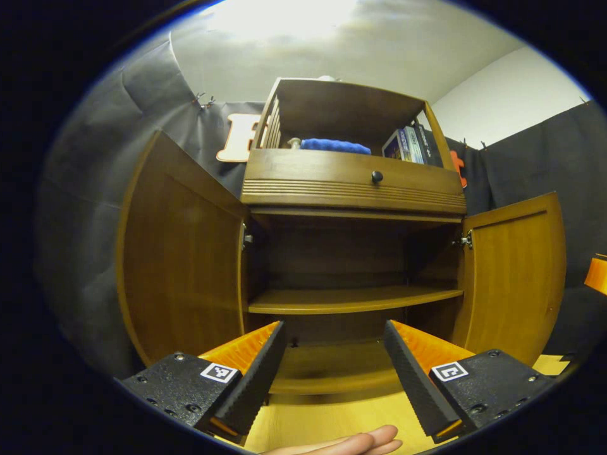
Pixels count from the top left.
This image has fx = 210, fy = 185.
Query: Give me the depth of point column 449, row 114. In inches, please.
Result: 49.2
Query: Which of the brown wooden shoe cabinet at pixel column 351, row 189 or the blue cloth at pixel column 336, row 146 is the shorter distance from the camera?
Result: brown wooden shoe cabinet
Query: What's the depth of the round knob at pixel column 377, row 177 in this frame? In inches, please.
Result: 15.3
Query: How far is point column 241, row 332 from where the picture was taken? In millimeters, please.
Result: 312
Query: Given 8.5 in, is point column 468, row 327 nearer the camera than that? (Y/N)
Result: N
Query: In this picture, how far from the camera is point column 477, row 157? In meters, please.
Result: 0.907
